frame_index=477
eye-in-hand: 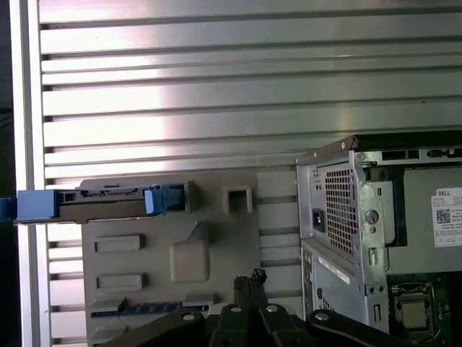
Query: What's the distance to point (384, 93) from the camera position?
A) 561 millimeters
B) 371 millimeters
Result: B)
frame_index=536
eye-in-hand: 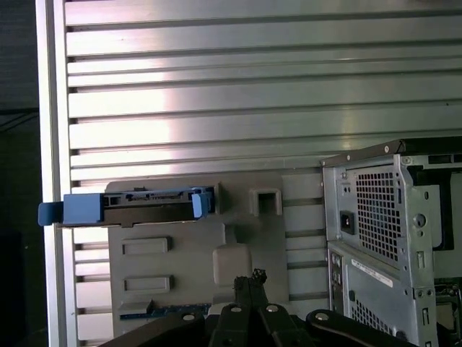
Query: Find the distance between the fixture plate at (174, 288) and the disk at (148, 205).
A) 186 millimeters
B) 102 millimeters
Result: A)
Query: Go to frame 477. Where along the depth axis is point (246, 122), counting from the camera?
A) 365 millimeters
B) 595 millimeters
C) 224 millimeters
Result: A)
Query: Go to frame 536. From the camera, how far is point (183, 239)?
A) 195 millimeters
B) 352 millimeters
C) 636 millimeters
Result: B)
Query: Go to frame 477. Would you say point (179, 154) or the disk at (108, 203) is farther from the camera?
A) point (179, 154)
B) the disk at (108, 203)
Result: A)
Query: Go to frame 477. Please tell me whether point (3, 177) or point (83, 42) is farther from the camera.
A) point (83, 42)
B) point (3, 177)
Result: B)
